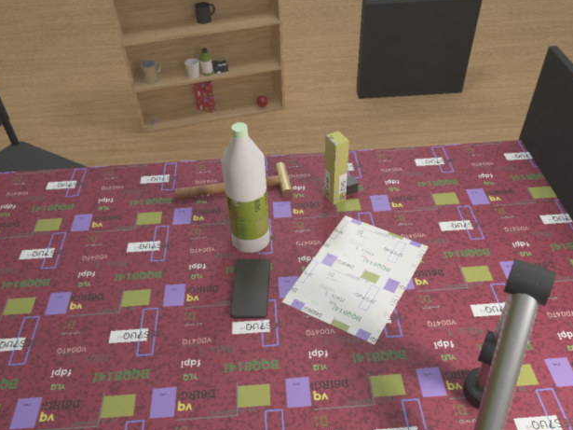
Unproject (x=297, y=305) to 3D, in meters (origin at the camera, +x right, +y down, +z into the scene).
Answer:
(0.023, 0.187, 1.130)

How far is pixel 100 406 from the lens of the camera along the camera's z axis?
0.981m

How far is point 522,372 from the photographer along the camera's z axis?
3.297 ft

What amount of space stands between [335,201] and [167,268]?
43.5 cm

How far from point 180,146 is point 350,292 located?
1898mm

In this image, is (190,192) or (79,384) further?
(190,192)

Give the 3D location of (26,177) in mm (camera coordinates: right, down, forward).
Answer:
(-694, -99, 1461)

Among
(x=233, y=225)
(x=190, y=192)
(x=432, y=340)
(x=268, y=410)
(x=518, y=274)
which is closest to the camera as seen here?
(x=518, y=274)

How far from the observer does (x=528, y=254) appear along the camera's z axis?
1.215 metres

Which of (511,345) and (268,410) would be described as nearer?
(511,345)

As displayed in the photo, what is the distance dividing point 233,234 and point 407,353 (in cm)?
45.4

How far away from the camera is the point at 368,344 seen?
1.058 m

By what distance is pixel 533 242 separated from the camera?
4.064 feet

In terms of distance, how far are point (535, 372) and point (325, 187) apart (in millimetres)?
618

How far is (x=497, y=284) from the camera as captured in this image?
115.4 centimetres

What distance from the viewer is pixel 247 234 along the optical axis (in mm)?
1202

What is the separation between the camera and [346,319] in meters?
1.102
